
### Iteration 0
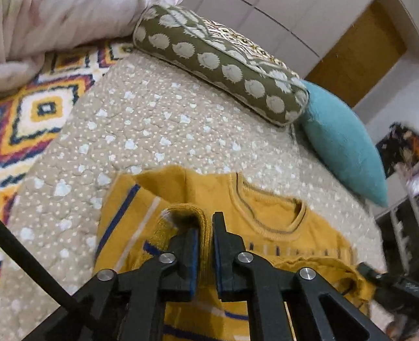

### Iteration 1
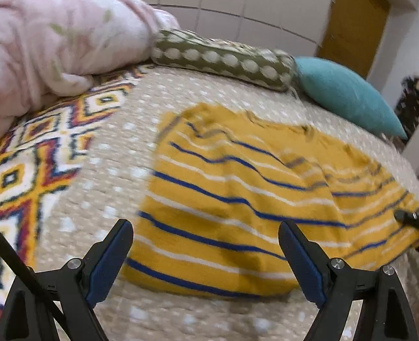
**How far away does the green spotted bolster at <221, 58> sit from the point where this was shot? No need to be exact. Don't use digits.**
four hundred sixty-nine millimetres

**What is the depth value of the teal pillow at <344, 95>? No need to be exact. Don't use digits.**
four hundred thirty-four millimetres

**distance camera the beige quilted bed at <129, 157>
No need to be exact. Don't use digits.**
two hundred twenty-nine millimetres

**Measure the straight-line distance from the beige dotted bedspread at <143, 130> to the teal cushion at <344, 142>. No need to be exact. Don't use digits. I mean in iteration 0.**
four hundred twenty-four millimetres

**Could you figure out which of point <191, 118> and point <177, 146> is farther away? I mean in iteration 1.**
point <191, 118>

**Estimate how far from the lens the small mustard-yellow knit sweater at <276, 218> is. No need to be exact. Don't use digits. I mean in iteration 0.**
two hundred sixty-seven millimetres

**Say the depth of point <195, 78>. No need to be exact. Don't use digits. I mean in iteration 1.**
four hundred seventy-three millimetres

